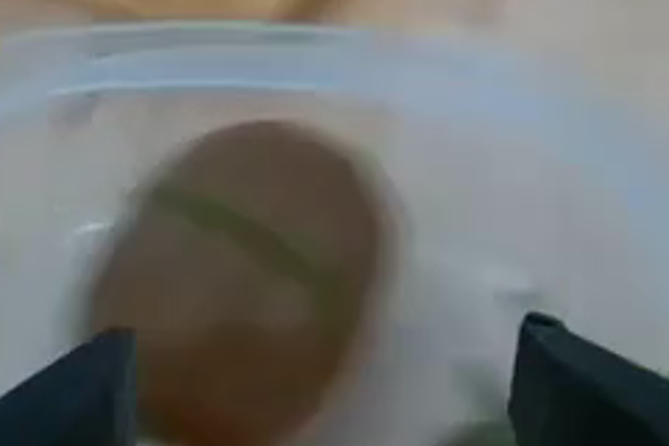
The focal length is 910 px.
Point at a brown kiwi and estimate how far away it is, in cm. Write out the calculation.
Position in the image: (241, 280)
Edges: (150, 440), (323, 137)
Span in pixels = √((323 − 150)² + (440 − 137)²) = 349 px
Real span ≈ 6.2 cm
Distance = focal length × real span / span in pixels = 910 × 6.2 / 349 = 16.2 cm
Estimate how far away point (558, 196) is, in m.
0.204
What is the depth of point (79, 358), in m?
0.096
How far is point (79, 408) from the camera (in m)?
0.082
